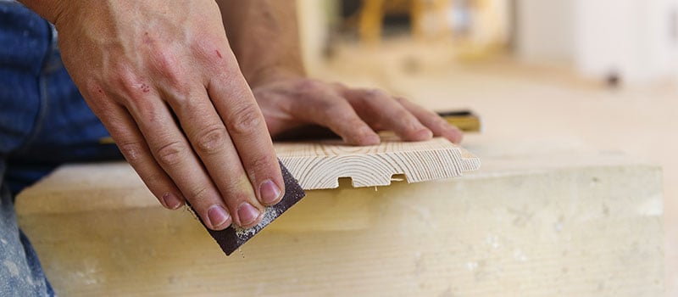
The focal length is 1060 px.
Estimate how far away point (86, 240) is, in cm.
72.8
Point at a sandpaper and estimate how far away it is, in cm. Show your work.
Pixel: (269, 215)
Edge pixels: (219, 245), (300, 186)
Size in pixels = sqrt((300 - 219)^2 + (245 - 186)^2) = 100 px
Real size ≈ 6.0 cm
Distance from the camera = focal length * real size / size in pixels = 1060 * 6.0 / 100 = 63.6 cm
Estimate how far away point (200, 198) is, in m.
0.604
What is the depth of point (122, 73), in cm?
57.5
